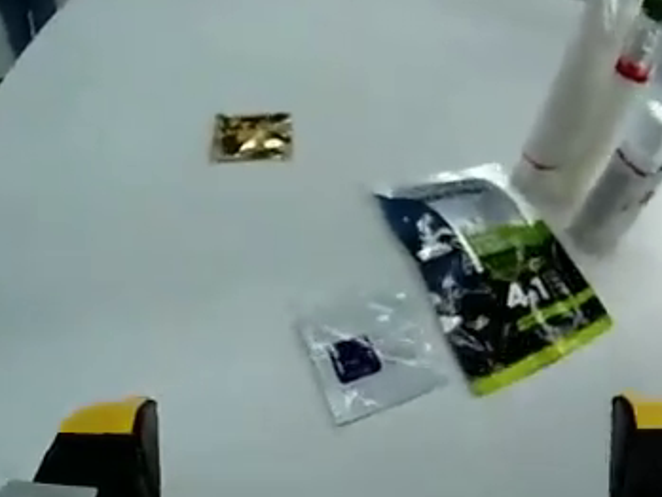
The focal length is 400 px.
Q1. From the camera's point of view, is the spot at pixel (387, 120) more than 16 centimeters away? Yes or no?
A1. Yes

